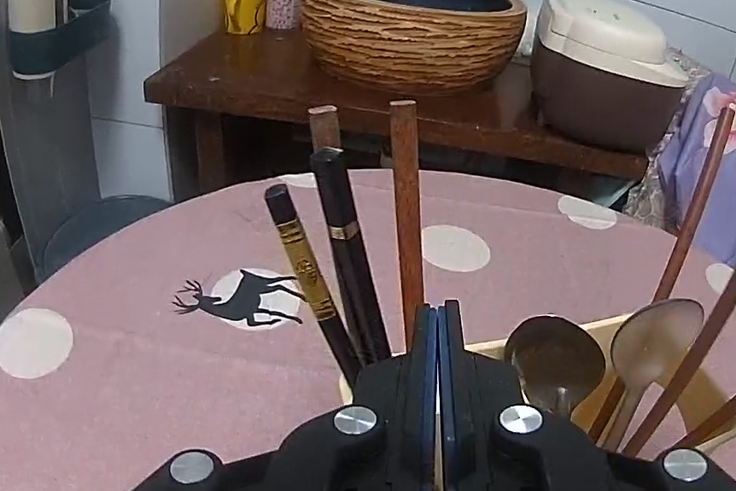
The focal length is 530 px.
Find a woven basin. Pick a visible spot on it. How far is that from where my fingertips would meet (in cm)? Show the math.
Where the fingertips would meet: at (436, 320), depth ≈ 13.1 cm
Woven basin: at (414, 26), depth ≈ 70.0 cm
Ahead = object depth - fingertip depth = 70.0 - 13.1 = 56.9 cm
Right of the fingertips ≈ -3.1 cm
Down from the fingertips ≈ -25.1 cm
Total distance = sqrt(ahead^2 + right^2 + down^2) = sqrt(56.9^2 + (-3.1)^2 + (-25.1)^2) = 62.3 cm
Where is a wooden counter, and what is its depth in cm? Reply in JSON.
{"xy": [231, 81], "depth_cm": 74.3}
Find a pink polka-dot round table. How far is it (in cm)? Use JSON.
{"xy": [93, 379], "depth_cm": 28.3}
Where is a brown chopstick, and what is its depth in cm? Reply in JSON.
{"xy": [405, 199], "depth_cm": 14.4}
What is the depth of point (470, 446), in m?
0.074
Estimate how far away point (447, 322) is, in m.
0.110
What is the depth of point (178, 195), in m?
0.904
